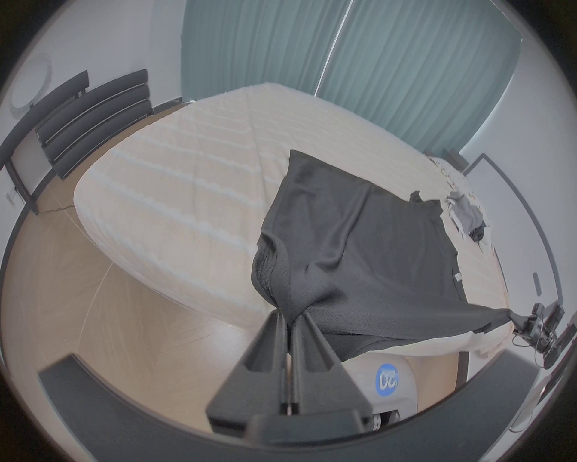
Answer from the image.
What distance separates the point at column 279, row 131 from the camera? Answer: 43.3cm.
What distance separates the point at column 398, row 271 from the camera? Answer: 25.6cm.
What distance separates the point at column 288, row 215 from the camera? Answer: 25.5cm.
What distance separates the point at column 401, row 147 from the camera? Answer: 85.7cm.
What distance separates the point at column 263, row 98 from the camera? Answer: 63.2cm.
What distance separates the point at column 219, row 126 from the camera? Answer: 37.5cm.
